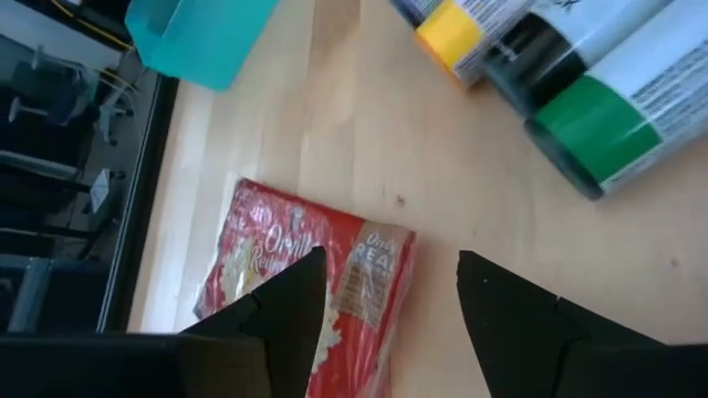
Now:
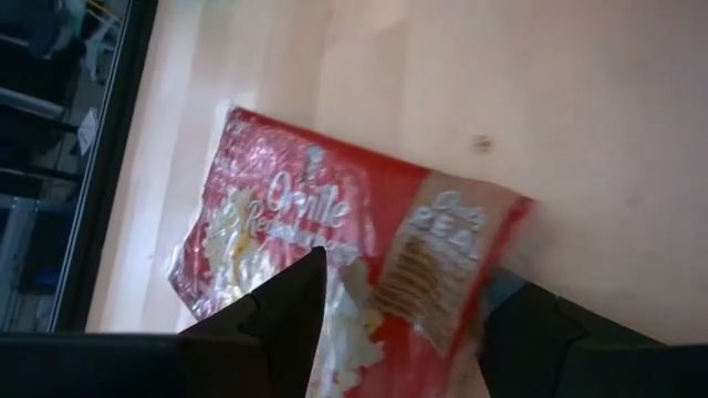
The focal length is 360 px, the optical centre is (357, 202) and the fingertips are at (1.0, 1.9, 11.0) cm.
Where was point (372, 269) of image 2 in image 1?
[333, 286]
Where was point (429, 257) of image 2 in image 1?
[366, 274]
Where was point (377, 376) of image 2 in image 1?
[337, 352]
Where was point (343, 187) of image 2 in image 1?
[315, 233]
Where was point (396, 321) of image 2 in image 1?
[347, 315]
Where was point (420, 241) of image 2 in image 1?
[360, 265]
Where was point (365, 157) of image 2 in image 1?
[328, 213]
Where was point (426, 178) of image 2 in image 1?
[362, 225]
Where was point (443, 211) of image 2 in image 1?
[371, 245]
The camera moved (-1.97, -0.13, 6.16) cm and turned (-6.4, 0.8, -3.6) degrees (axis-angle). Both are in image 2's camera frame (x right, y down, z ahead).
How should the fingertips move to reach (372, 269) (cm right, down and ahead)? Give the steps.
Match in image 1: (333, 286)
Lens distortion: small
Without the rotation = (333, 286) rotated by (6.4, -0.8, 3.6) degrees = (325, 243)
Disparity in x = 325 − 372 = -47 px
Pixels from centre = 325 − 357 = -32 px
Depth = (focal length × move right − pixels from centre × move ahead) ÷ disparity = (360 × (-1.97) − (-32) × 6.16) ÷ (-47) = (-709.2 − (-197.12)) ÷ (-47) = -512.08 ÷ (-47) = 10.9 cm
Right of the camera = (x − centre x) × depth ÷ focal length = (372 − 357) × 10.9 ÷ 360 = 0.5 cm
Down from the camera = (y − centre y) × depth ÷ focal length = (269 − 202) × 10.9 ÷ 360 = 2.0 cm
From the fingertips = (right, down, depth) − fingertips = (0.5, 2.0, 10.9) − (1.0, 1.9, 11.0) = (-0.5, 0.1, -0.1) cm
If I closed now, would that point be between the fingertips? yes
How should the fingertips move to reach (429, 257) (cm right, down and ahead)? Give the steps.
Match in image 1: (366, 274)
Lens distortion: small
Without the rotation = (366, 274) rotated by (6.4, -0.8, 3.6) degrees = (358, 233)
Disparity in x = 358 − 429 = -71 px
Pixels from centre = 358 − 357 = 1 px
Depth = (focal length × move right − pixels from centre × move ahead) ÷ disparity = (360 × (-1.97) − 1 × 6.16) ÷ (-71) = (-709.2 − 6.16) ÷ (-71) = -715.36 ÷ (-71) = 10.1 cm
Right of the camera = (x − centre x) × depth ÷ focal length = (429 − 357) × 10.1 ÷ 360 = 2.0 cm
Down from the camera = (y − centre y) × depth ÷ focal length = (257 − 202) × 10.1 ÷ 360 = 1.5 cm
From the fingertips = (right, down, depth) − fingertips = (2.0, 1.5, 10.1) − (1.0, 1.9, 11.0) = (1.0, -0.4, -0.9) cm
If I closed now, would that point be between the fingertips? yes
